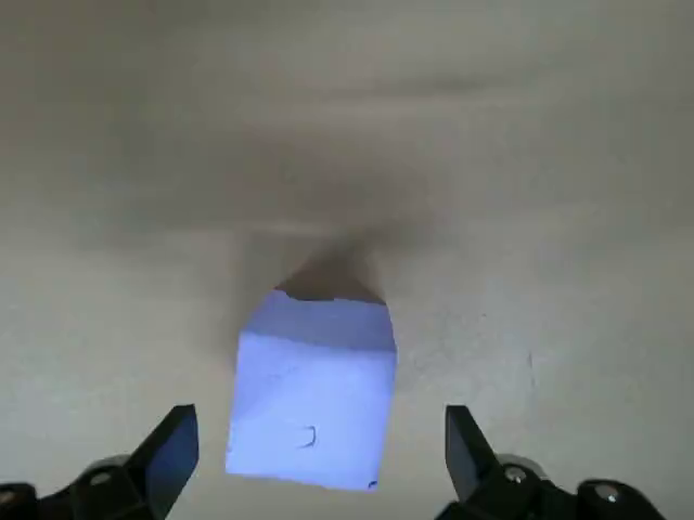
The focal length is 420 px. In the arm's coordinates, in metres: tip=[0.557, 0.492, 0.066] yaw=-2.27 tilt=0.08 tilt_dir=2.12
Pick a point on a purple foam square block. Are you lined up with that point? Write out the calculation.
Purple foam square block: pixel (317, 363)
Spot straight below the gripper: (325, 408)
Offset right in the image ≈ -0.002 m
Offset up in the image ≈ 0.021 m
Image right, in the arm's axes = (cos(yaw), sin(yaw)) = (cos(-2.27), sin(-2.27)) = (-0.644, -0.765)
Image up, in the arm's axes = (-sin(yaw), cos(yaw)) = (0.765, -0.644)
Move = offset right × image right + offset up × image up = -0.002 × (-0.644, -0.765) + 0.021 × (0.765, -0.644) = (0.017, -0.012) m
Target = tip + move = (0.557, 0.492) + (0.017, -0.012) = (0.574, 0.480) m
Length of the move = √(0.017² + (-0.012)²) = 0.021 m
Lined up (within 0.02 m)? 0.021 ≥ 0.02, so no
